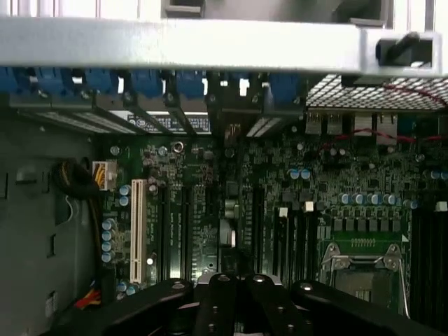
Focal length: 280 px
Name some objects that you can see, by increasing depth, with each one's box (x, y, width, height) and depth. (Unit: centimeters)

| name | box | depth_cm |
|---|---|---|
| blue plastic slot clip | [35, 67, 40, 30] | 12.0 |
| blue plastic slot clip | [131, 70, 32, 29] | 12.1 |
| blue plastic slot clip | [85, 69, 34, 27] | 12.1 |
| blue plastic slot clip | [176, 71, 28, 28] | 12.3 |
| blue plastic slot clip | [269, 74, 30, 30] | 12.5 |
| black cable bundle | [52, 160, 50, 111] | 18.3 |
| white PCI slot | [130, 179, 16, 105] | 23.0 |
| blue cylindrical capacitor | [119, 196, 10, 10] | 23.4 |
| blue cylindrical capacitor | [119, 185, 12, 11] | 23.4 |
| blue cylindrical capacitor | [367, 194, 12, 11] | 23.6 |
| blue cylindrical capacitor | [300, 169, 11, 11] | 23.7 |
| blue cylindrical capacitor | [338, 193, 11, 11] | 23.7 |
| black memory slot | [157, 187, 13, 95] | 24.0 |
| black memory slot | [181, 186, 12, 95] | 24.1 |
| black memory slot | [306, 212, 12, 67] | 24.1 |
| black memory slot | [295, 211, 12, 70] | 24.2 |
| black memory slot | [251, 186, 14, 87] | 24.2 |
| green computer motherboard | [100, 127, 348, 187] | 24.4 |

